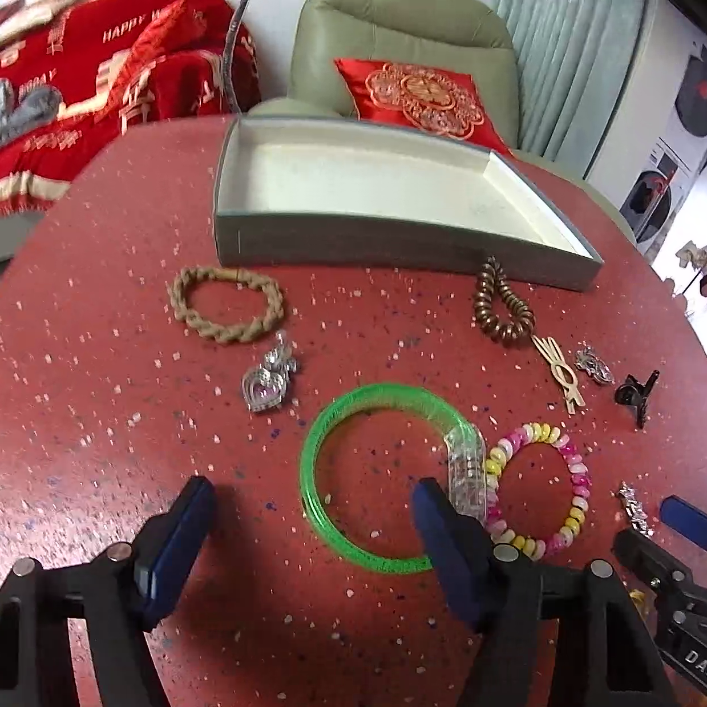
Along its longest axis, how long is the silver heart pendant?
0.030 m
Looking at the silver heart pendant, how wide is it?
0.017 m
The empty grey tray seen at x=366, y=240 to the red speckled table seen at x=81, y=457, how far?
0.177 m
Depth estimate for the empty grey tray, please.
0.179 m
